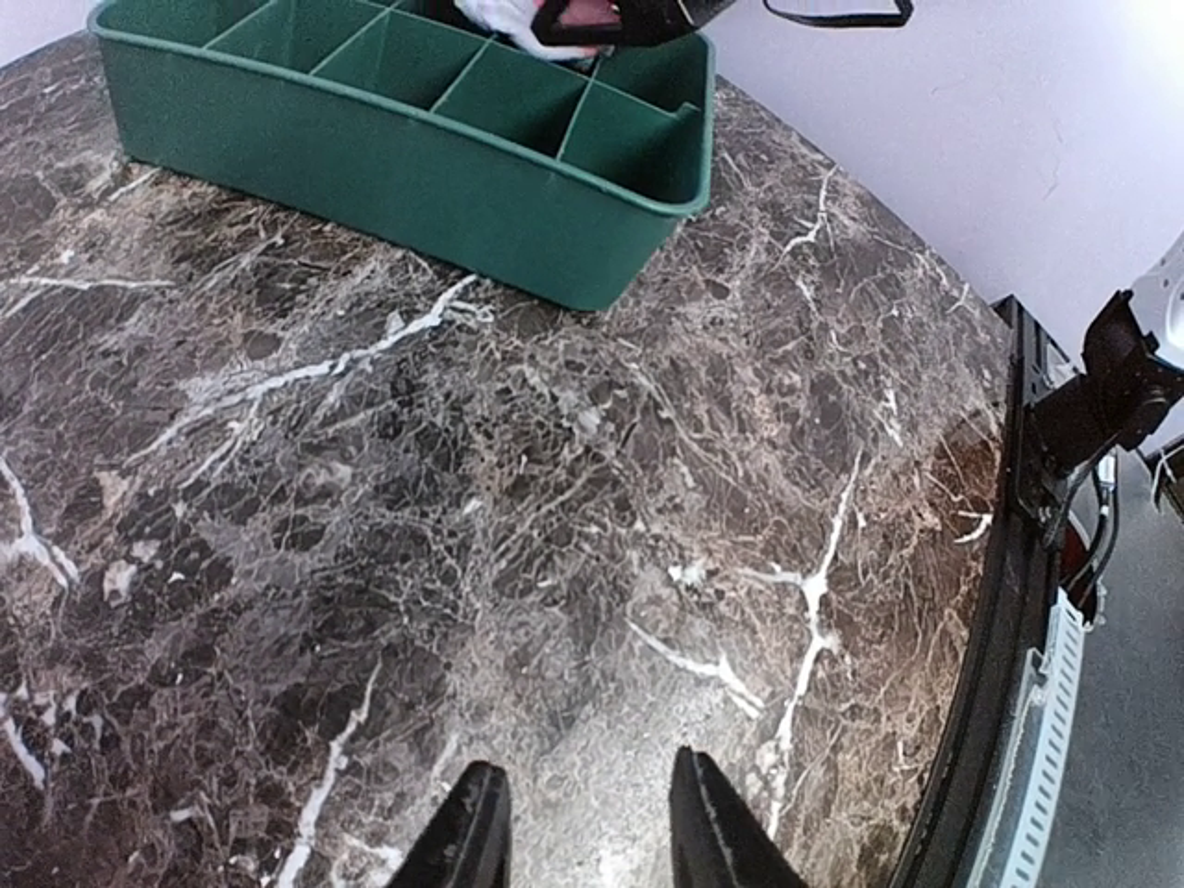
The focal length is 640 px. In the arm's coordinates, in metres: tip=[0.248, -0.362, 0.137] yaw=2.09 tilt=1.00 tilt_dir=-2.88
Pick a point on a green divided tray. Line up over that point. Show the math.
Green divided tray: at (393, 121)
Spot straight below the gripper: (452, 782)
Gap right in the image ~ -0.060 m
Gap up in the image ~ 0.222 m
Image right, in the arm's axes = (cos(yaw), sin(yaw)) = (cos(2.09), sin(2.09)) = (-0.496, 0.868)
Image up, in the arm's axes = (-sin(yaw), cos(yaw)) = (-0.868, -0.496)
Move = gap right * image right + gap up * image up = -0.060 * (-0.496, 0.868) + 0.222 * (-0.868, -0.496) = (-0.163, -0.162) m
Target = tip + move = (0.248, -0.362) + (-0.163, -0.162) = (0.085, -0.524) m
Distance to move = sqrt((-0.163)**2 + (-0.162)**2) = 0.230 m
Lined up before the move (within 0.02 m)? 0.230 >= 0.02, so no
